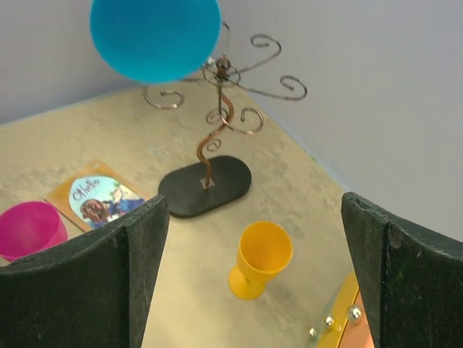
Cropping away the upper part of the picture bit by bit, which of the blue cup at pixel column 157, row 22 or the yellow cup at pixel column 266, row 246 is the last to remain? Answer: The yellow cup.
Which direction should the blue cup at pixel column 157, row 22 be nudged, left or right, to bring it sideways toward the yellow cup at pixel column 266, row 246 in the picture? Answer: Right.
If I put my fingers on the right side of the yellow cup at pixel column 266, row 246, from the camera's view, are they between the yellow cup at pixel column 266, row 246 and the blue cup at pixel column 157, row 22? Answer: No.
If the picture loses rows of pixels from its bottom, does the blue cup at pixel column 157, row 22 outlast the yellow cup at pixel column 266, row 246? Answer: Yes.
